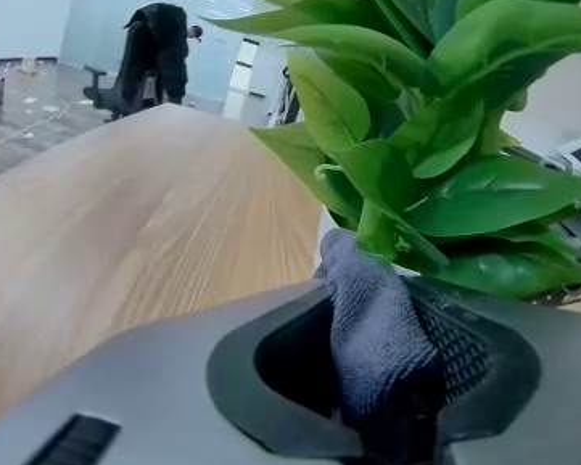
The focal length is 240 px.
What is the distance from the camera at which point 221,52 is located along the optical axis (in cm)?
400.0

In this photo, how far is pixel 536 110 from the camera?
3.265m

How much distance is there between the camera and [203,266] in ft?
0.808

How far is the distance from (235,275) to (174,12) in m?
1.895

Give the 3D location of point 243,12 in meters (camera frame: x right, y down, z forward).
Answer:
(-1.262, -4.179, 3.713)

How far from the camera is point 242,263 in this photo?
262 mm

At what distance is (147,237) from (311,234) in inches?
7.45

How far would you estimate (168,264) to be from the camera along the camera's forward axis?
236 millimetres

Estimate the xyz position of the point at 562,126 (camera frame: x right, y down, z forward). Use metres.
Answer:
(6.049, -2.034, 2.895)

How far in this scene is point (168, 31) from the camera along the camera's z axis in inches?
51.11

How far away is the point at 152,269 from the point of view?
8.89 inches

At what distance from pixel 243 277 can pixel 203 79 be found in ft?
17.007

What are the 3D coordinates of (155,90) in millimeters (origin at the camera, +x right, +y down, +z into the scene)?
(-1096, -978, 1647)

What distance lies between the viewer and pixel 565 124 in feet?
9.213

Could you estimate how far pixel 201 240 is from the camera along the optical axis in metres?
0.273
